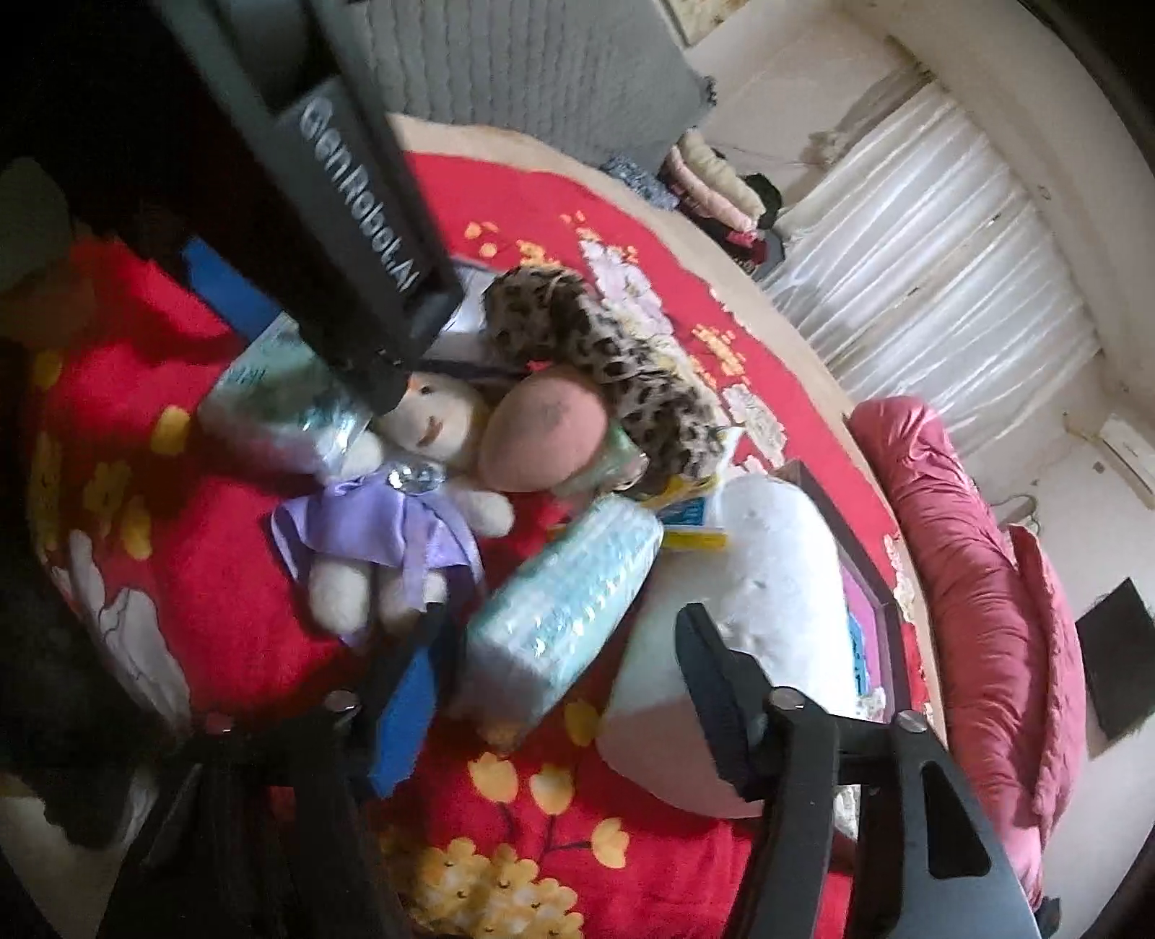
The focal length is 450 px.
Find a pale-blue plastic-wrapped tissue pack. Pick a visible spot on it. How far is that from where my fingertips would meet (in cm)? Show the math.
Where the fingertips would meet: pixel (573, 617), depth ≈ 12.9 cm
Pale-blue plastic-wrapped tissue pack: pixel (571, 591), depth ≈ 10.9 cm
Ahead = object depth - fingertip depth = 10.9 - 12.9 = -2.0 cm
Right of the fingertips ≈ -0.1 cm
Down from the fingertips ≈ -1.2 cm
Distance = √(ahead² + right² + down²) = √((-2.0)² + (-0.1)² + (-1.2)²) = 2.3 cm
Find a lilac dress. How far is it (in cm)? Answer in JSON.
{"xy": [405, 506], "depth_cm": 11.9}
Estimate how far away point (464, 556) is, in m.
0.122
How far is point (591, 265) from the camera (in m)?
0.400
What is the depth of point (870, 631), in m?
0.357
